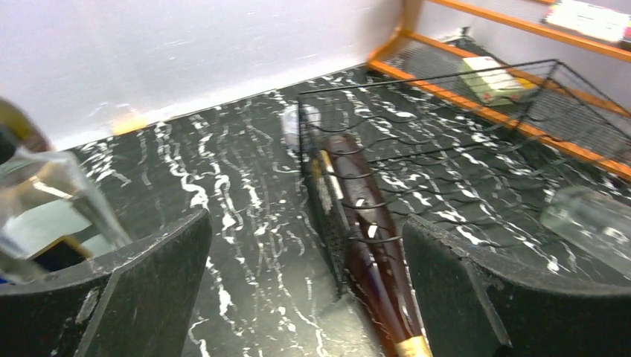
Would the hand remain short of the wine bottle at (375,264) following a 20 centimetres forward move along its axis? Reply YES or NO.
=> NO
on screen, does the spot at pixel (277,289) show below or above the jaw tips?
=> below
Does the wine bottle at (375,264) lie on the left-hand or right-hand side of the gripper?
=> right
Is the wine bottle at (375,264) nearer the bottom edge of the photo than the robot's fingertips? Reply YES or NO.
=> YES
